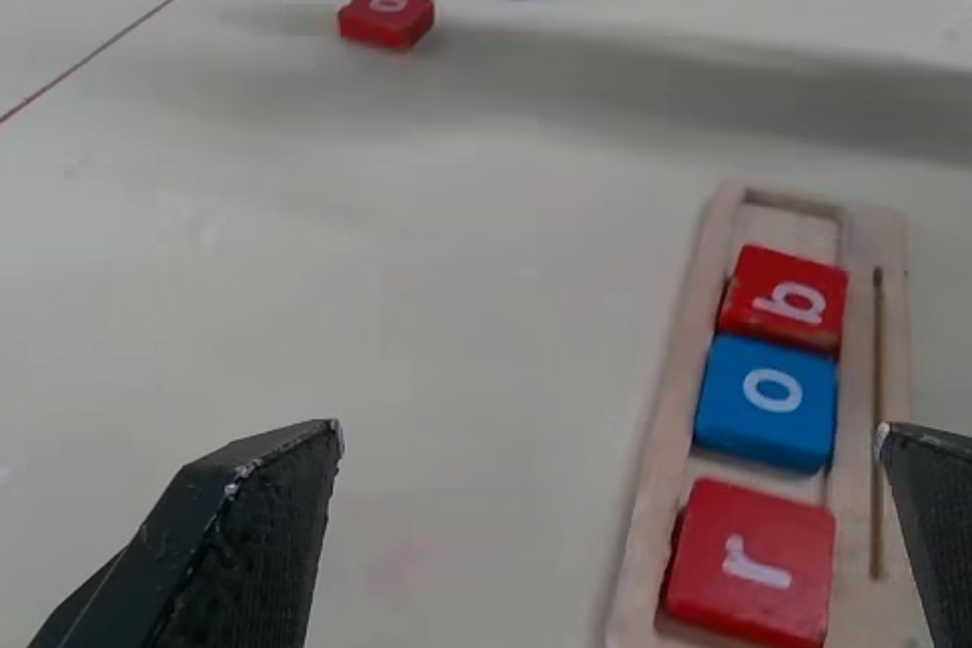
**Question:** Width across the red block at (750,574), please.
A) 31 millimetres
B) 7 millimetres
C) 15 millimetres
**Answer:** A

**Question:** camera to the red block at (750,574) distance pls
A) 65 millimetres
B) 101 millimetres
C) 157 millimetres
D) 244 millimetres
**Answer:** C

